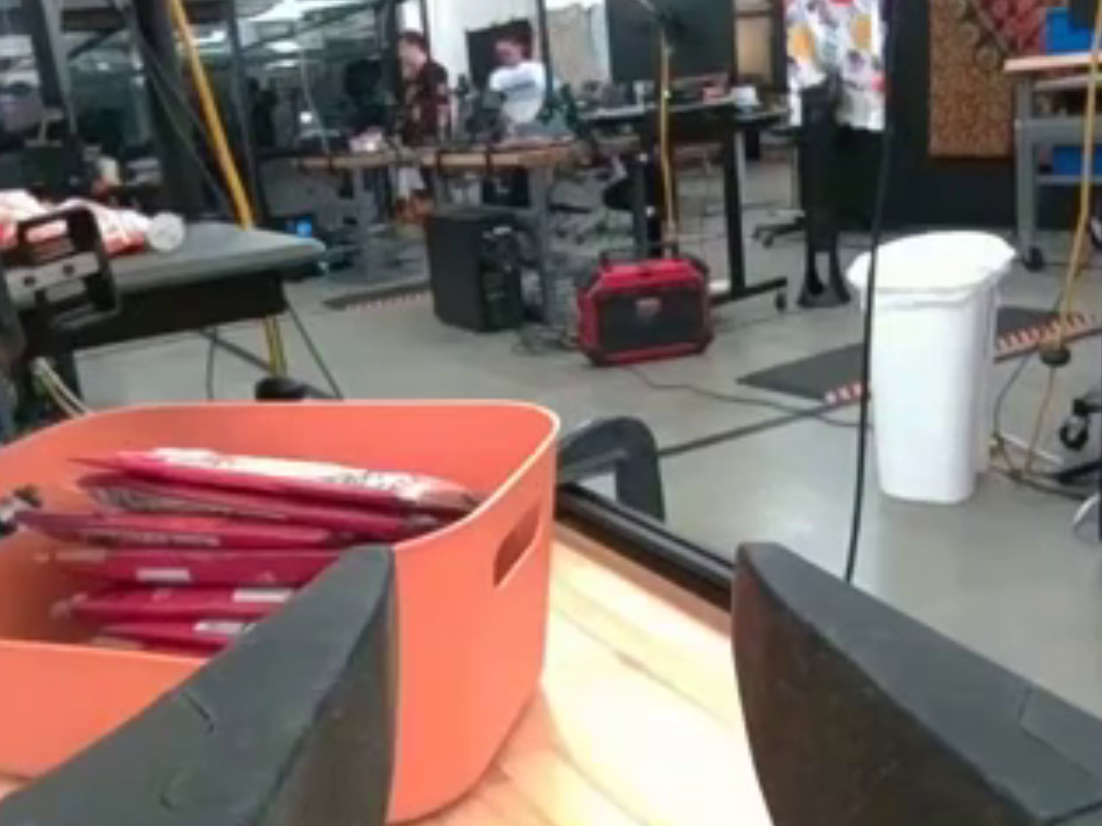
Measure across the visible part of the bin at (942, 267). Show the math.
Physical size ~ 63.9 cm
Edges: (901, 499), (934, 232)
Apparent size = sqrt((934 - 901)**2 + (499 - 232)**2) = 269 px
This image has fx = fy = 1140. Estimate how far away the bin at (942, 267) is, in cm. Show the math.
Distance = focal length * physical size / apparent size = 1140 * 63.9 / 269 = 270.8 cm
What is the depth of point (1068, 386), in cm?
311.1
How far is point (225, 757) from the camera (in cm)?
6.4
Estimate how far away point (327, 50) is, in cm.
550.0
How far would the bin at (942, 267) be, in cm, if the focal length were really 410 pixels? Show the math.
Distance = focal length * physical size / apparent size = 410 * 63.9 / 269 = 97.4 cm
